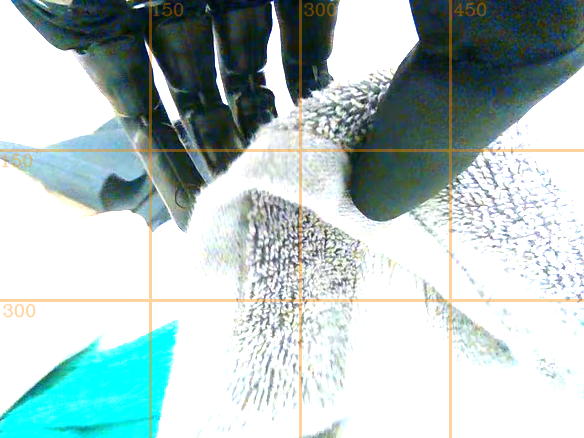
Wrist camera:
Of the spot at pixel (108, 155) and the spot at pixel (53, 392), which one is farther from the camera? the spot at pixel (108, 155)
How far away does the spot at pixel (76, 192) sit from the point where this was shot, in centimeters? 36.6 cm
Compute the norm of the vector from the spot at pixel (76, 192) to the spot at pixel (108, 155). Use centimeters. 7.3 cm
